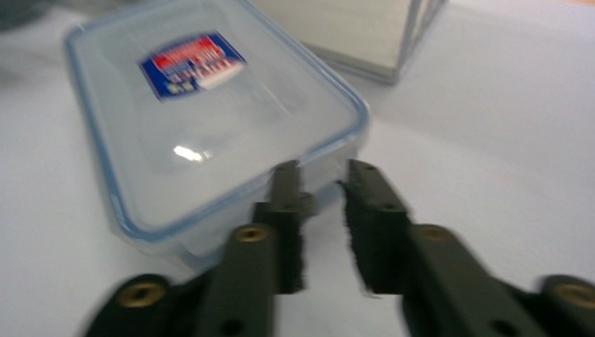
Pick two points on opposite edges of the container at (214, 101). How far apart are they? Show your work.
True span ~ 12.8 cm
Opposite edges: (98, 158), (348, 88)
Apparent span = sqrt((348 - 98)**2 + (158 - 88)**2) = 260 px
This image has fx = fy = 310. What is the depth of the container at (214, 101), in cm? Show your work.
Distance from the camera = focal length * true span / apparent span = 310 * 12.8 / 260 = 15.3 cm
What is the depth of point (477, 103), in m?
0.235
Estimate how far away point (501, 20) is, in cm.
29.1
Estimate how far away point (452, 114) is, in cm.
23.1
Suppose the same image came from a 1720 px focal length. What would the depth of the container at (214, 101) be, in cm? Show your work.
Distance from the camera = focal length * true span / apparent span = 1720 * 12.8 / 260 = 84.7 cm
